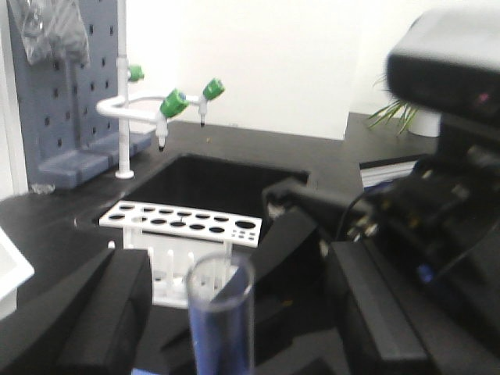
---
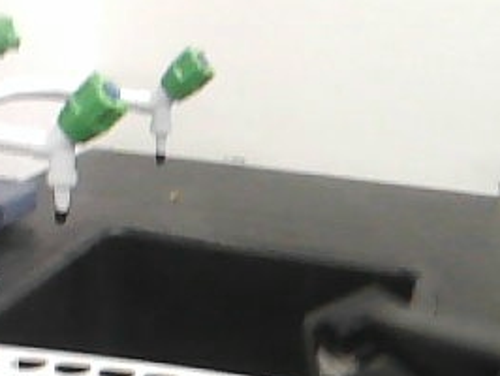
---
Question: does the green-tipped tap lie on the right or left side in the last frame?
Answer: left

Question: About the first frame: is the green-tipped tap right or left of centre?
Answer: left

